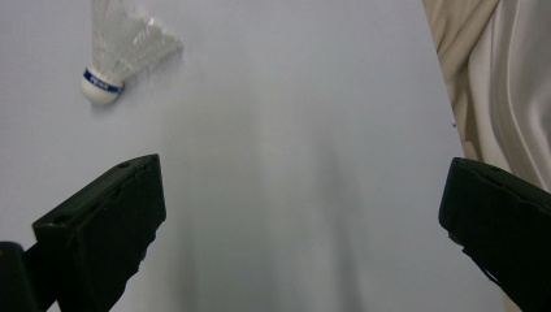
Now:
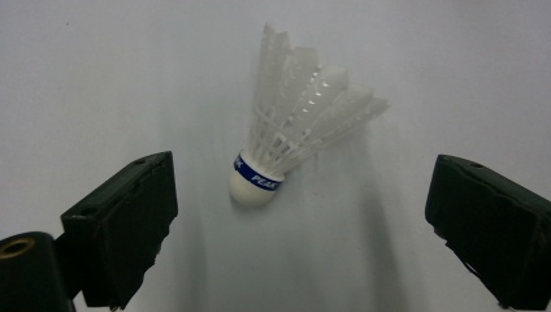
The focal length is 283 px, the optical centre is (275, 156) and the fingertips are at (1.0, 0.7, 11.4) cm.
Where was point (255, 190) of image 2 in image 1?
[101, 92]
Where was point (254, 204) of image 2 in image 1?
[101, 103]
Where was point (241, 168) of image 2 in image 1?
[88, 77]
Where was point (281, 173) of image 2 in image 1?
[119, 81]
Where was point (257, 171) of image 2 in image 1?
[101, 80]
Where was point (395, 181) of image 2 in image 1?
[197, 93]
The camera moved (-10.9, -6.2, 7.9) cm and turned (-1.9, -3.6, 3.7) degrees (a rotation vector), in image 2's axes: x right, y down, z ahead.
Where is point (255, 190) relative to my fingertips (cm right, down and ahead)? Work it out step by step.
Match in image 1: (101, 92)
Lens distortion: small
Corrected for the turn = (101, 92) rotated by (1.9, 3.6, -3.7) degrees = (120, 95)
Shift in x = 120 - 255 = -135 px
Pixels from centre = 120 - 275 = -155 px
Depth = (focal length * move right - pixels from centre * move ahead) / shift = (283 * (-10.9) - (-155) * 7.9) / (-135) = (-3084.7 - (-1224.5)) / (-135) = -1860.2 / (-135) = 13.8 cm
Right of the camera = (x - centre x) * depth / focal length = (255 - 275) * 13.8 / 283 = -1.0 cm
Down from the camera = (y - centre y) * depth / focal length = (190 - 156) * 13.8 / 283 = 1.7 cm
From the fingertips = (right, down, depth) - fingertips = (-1.0, 1.7, 13.8) - (1.0, 0.7, 11.4) = (-2.0, 1.0, 2.4) cm
Between the fingers? no
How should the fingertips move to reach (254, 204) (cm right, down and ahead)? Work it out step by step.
Match in image 1: (101, 103)
Lens distortion: small
Corrected for the turn = (101, 103) rotated by (1.9, 3.6, -3.7) degrees = (120, 106)
Shift in x = 120 - 254 = -134 px
Pixels from centre = 120 - 275 = -155 px
Depth = (focal length * move right - pixels from centre * move ahead) / shift = (283 * (-10.9) - (-155) * 7.9) / (-134) = (-3084.7 - (-1224.5)) / (-134) = -1860.2 / (-134) = 13.9 cm
Right of the camera = (x - centre x) * depth / focal length = (254 - 275) * 13.9 / 283 = -1.0 cm
Down from the camera = (y - centre y) * depth / focal length = (204 - 156) * 13.9 / 283 = 2.4 cm
From the fingertips = (right, down, depth) - fingertips = (-1.0, 2.4, 13.9) - (1.0, 0.7, 11.4) = (-2.0, 1.7, 2.5) cm
Between the fingers? no
